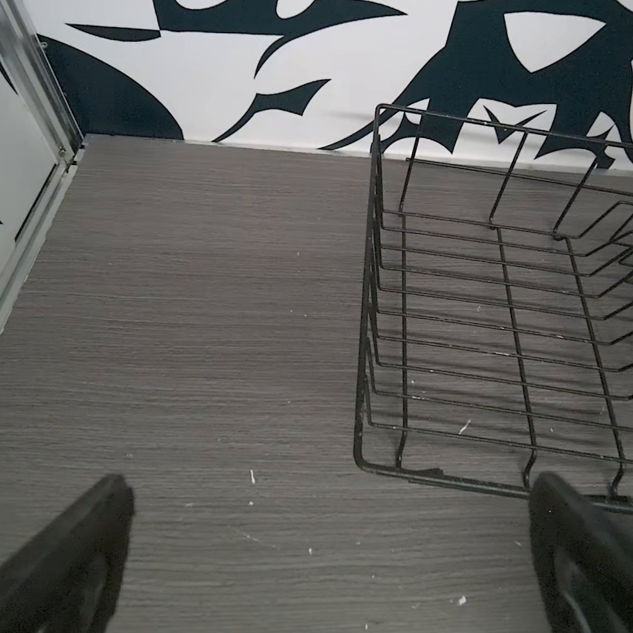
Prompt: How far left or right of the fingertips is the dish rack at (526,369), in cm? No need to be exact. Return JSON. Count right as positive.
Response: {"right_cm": 20}

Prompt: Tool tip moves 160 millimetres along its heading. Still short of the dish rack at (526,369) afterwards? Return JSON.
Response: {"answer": true}

